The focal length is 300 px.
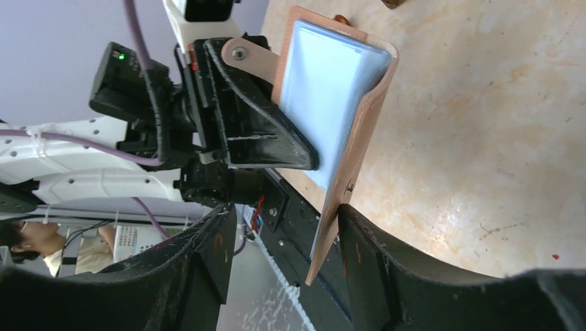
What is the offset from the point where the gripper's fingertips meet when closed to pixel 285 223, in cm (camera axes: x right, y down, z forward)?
(-0.9, 6.8, 32.0)

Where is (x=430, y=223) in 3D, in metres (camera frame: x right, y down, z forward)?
(0.122, 0.049, 0.265)

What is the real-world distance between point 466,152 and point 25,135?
1.561ft

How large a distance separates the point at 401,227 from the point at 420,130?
96 millimetres

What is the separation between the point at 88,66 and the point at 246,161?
1.909 feet

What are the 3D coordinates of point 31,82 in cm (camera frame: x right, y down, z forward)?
(-52.6, -17.2, 59.3)

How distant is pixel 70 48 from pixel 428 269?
2.511ft

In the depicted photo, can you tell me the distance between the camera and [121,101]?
27.1cm

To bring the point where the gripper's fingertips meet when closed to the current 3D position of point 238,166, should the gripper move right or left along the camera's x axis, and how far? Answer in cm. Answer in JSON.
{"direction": "left", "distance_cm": 4.1}

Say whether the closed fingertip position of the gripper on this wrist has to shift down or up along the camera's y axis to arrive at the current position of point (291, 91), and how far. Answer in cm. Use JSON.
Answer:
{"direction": "up", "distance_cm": 7.3}

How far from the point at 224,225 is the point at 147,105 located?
0.21m

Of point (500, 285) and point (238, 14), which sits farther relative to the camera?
point (238, 14)

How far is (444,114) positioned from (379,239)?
0.707ft

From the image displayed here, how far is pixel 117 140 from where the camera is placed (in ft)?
1.13

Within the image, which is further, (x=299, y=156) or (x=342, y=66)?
(x=299, y=156)

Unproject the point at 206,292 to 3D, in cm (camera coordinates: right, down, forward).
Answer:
(-2.9, 4.2, 9.9)

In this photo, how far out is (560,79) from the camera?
0.20m

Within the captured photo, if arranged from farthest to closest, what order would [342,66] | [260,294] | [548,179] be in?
[260,294]
[548,179]
[342,66]

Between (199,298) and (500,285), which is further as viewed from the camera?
(199,298)

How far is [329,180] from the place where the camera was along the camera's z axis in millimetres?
201

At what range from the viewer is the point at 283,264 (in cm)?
45.0

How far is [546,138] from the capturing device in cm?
20.0

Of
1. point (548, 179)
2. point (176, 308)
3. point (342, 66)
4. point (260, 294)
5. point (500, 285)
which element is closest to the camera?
point (500, 285)

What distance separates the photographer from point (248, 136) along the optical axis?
23.2cm

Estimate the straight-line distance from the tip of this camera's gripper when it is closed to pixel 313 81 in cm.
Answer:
8.6

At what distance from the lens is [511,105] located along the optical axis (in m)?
0.22

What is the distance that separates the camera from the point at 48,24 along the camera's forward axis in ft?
1.88
